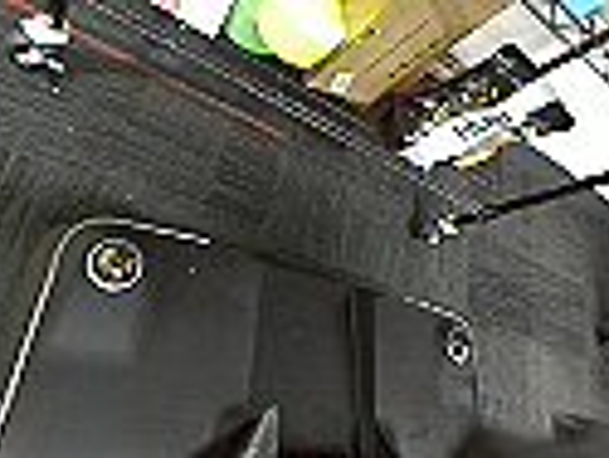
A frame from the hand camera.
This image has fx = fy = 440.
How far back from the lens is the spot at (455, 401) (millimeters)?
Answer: 670 millimeters
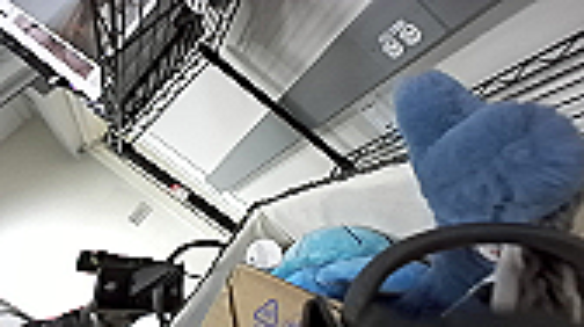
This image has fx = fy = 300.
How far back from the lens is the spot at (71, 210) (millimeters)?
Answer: 2422 millimeters
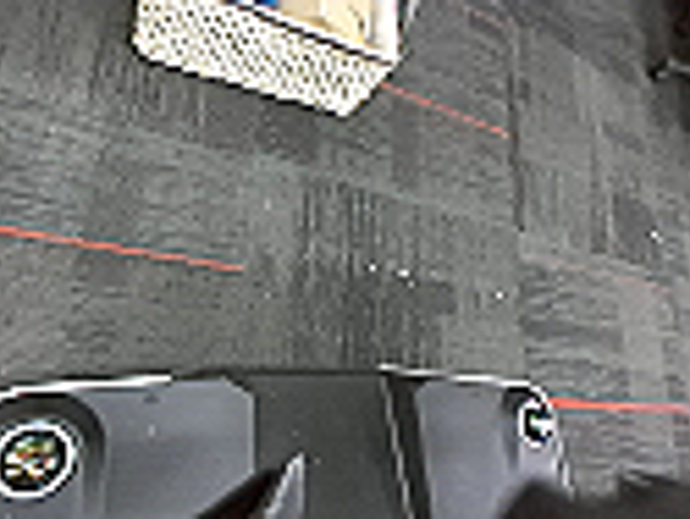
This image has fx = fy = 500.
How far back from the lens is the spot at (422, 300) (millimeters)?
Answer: 946 millimeters
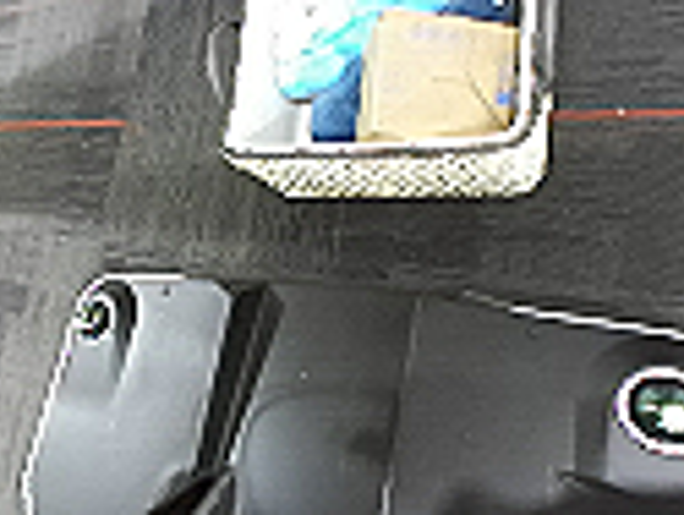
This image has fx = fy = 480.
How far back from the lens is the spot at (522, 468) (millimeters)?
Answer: 350 millimeters
